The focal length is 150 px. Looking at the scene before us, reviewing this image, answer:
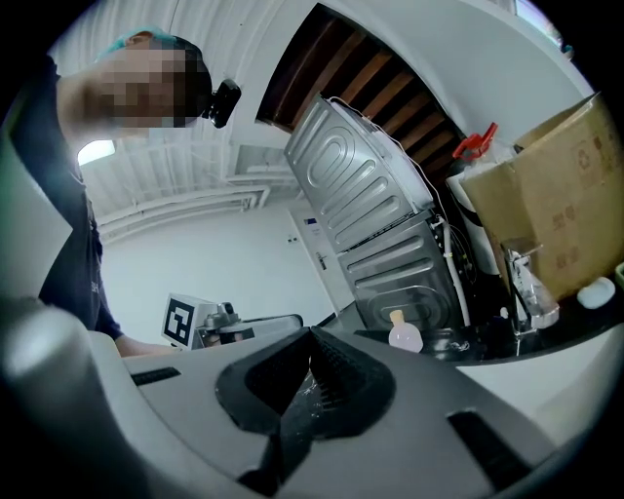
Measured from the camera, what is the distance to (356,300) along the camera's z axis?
31.76 inches

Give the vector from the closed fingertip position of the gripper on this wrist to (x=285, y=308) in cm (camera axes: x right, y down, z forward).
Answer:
(-38.4, 75.9, 187.0)

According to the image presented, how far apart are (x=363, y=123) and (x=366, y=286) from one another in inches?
33.81

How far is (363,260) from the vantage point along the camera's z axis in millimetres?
707

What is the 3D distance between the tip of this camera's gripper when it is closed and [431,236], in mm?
565

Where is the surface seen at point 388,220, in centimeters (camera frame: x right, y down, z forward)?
(30.9, -12.3, 56.1)

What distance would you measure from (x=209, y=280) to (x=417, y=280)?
2.08 m

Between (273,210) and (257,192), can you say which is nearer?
(257,192)

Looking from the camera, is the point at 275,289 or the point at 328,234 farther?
the point at 275,289

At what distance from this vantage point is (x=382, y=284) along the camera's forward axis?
65.6 cm

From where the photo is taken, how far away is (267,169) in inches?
67.83

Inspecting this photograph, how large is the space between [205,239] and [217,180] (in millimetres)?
853

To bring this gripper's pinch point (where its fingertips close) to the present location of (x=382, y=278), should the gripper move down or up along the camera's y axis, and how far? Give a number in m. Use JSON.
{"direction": "down", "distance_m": 0.076}

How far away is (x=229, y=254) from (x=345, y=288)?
2007 millimetres

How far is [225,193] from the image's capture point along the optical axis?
1.74 m

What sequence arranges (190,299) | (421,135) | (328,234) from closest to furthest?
1. (190,299)
2. (328,234)
3. (421,135)

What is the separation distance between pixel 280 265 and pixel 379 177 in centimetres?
188.3

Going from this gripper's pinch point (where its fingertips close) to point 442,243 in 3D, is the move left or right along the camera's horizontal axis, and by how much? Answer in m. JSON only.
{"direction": "right", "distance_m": 0.495}

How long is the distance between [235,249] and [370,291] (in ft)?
6.11

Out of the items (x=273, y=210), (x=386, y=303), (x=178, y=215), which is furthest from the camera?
(x=273, y=210)

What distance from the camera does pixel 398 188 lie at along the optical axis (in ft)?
1.62

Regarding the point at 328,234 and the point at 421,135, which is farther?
the point at 421,135

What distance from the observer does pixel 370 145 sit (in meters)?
0.52

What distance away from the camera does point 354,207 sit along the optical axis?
26.07 inches

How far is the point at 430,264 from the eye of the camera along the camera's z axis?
0.47 m

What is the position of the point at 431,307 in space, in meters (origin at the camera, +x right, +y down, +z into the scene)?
(0.493, 0.237, 0.497)

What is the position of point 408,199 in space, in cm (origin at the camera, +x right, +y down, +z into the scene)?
(35.8, -19.4, 48.4)
